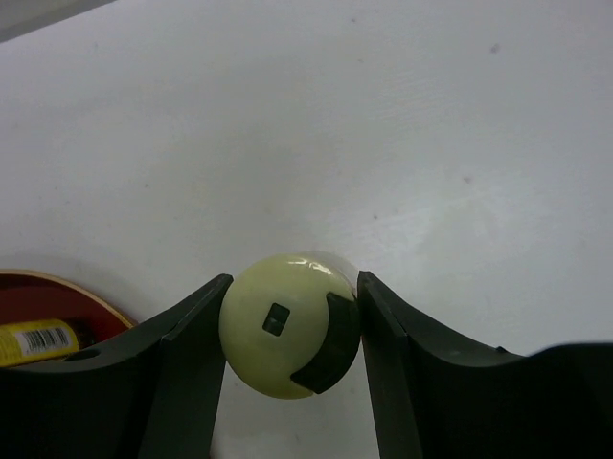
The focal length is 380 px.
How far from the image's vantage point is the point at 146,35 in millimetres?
289

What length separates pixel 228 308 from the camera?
11.8cm

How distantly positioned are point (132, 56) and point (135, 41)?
0.01 metres

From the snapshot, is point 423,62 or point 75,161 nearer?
point 423,62

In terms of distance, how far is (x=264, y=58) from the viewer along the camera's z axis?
0.883ft

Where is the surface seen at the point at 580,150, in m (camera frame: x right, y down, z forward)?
(0.165, -0.050, 0.224)

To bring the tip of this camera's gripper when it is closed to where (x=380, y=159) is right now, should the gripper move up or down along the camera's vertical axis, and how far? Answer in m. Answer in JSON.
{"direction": "up", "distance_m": 0.067}

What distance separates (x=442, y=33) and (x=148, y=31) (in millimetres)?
219

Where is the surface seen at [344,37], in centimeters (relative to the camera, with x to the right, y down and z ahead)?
(2.5, -13.7, 26.2)

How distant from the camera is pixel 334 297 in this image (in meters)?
0.12

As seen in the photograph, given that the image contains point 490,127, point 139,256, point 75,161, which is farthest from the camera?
point 75,161

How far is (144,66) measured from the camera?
11.22 inches

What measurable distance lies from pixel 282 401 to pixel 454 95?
22.2 cm

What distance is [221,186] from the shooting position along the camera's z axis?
0.26 metres

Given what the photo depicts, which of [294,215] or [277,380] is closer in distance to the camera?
[277,380]

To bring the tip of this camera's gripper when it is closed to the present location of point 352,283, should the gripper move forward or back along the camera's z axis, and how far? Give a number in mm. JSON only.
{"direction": "forward", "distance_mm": 85}

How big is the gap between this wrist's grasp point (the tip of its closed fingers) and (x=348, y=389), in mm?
110

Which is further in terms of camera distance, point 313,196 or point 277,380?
point 313,196

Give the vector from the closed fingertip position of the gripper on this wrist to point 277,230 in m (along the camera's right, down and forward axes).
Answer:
(-0.015, -0.020, 0.098)

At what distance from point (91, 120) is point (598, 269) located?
0.36 metres

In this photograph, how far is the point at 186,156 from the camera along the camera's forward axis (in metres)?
0.27

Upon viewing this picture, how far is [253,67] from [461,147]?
0.506ft

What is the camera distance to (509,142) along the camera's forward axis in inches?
9.14

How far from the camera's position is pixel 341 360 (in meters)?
0.11

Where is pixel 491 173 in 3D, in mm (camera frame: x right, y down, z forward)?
(113, -37, 231)

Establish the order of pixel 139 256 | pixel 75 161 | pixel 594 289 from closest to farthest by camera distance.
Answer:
1. pixel 594 289
2. pixel 139 256
3. pixel 75 161

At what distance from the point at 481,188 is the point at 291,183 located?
0.12 m
